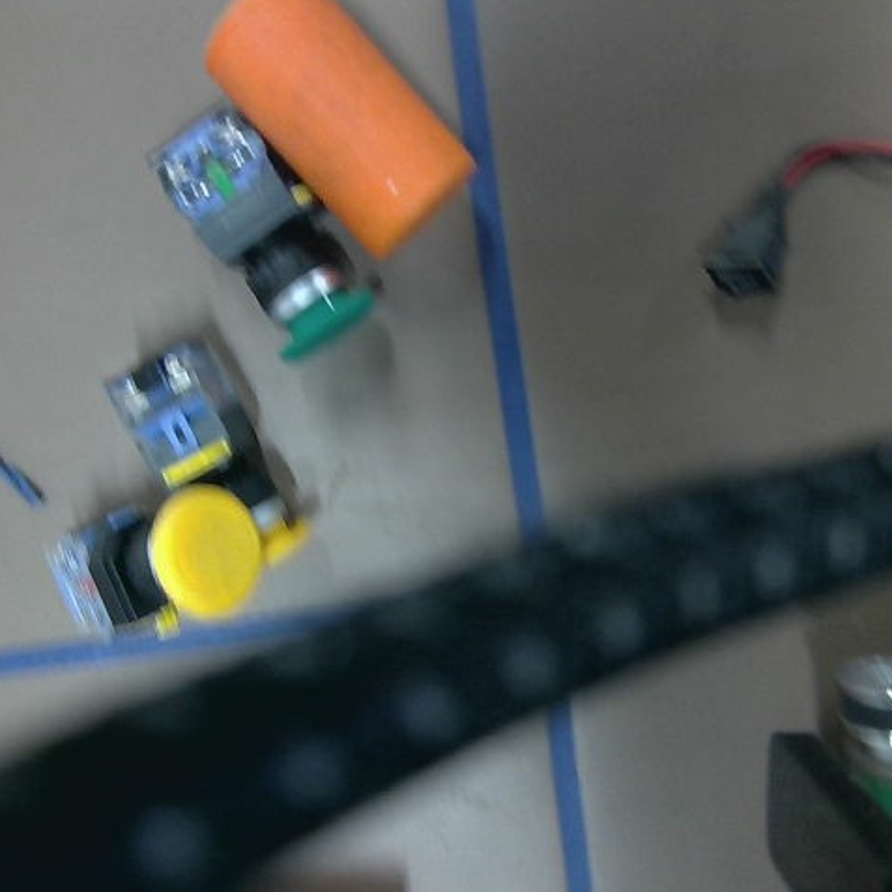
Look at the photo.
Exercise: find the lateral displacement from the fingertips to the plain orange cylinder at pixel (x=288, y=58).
left by 0.057 m

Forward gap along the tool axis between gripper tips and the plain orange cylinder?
~0.124 m

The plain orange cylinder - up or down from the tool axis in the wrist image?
up

